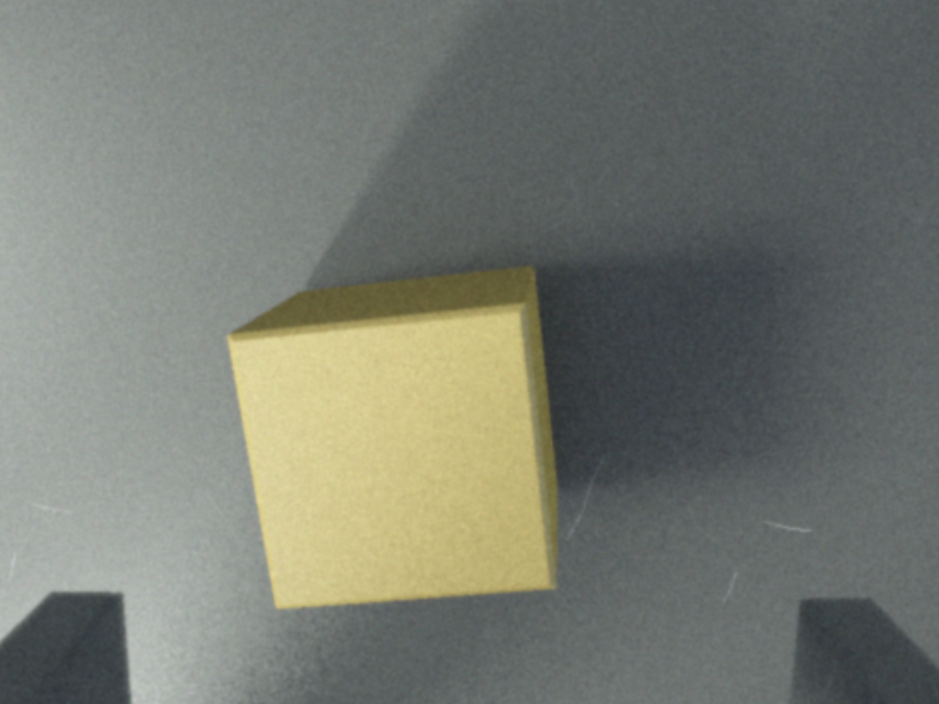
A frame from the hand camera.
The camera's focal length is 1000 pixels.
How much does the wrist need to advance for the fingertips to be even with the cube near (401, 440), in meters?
Around 0.074 m forward.
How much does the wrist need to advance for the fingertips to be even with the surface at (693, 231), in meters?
Around 0.125 m forward.
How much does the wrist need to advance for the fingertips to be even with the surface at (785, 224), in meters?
Around 0.123 m forward.
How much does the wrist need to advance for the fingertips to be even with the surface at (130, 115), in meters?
Around 0.137 m forward.
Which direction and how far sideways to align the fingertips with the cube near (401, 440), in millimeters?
12 mm to the left or so.
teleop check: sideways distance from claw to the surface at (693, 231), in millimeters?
Estimate: 53 mm to the right.
